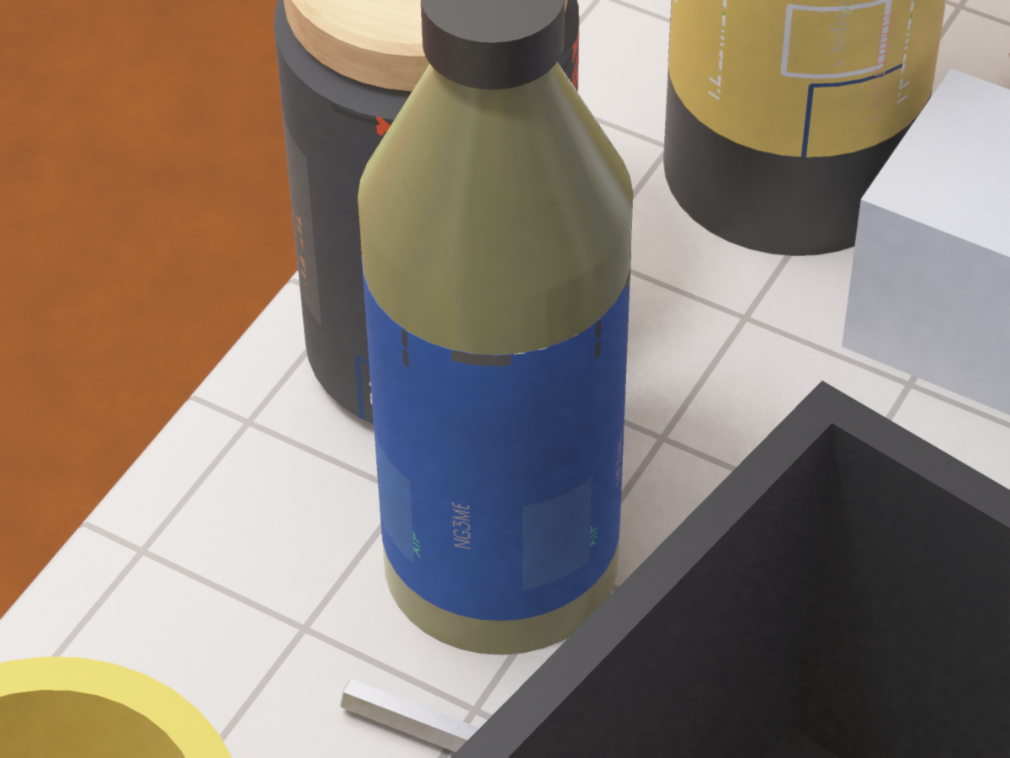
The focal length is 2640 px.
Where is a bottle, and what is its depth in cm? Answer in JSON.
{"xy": [497, 333], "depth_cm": 58.0}
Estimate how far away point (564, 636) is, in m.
0.67
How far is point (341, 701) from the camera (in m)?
0.66
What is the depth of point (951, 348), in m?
0.72
